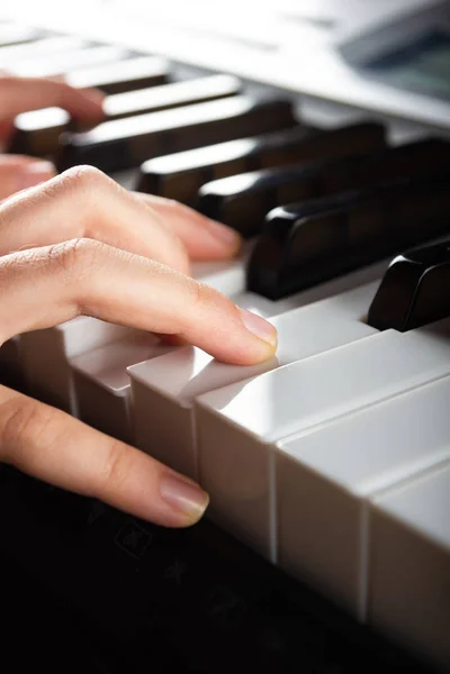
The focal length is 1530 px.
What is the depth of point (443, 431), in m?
0.318
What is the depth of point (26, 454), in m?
0.356
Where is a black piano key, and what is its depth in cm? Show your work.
Pixel: (252, 156)
Opposite edges: (137, 183), (383, 129)
Span in the image = sqrt((383 - 137)^2 + (183 - 129)^2) = 252 px
Physical span: about 7.5 cm
Distance from the camera = focal length * physical span / span in the image = 1530 * 7.5 / 252 = 45.5 cm
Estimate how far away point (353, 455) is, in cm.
31.2
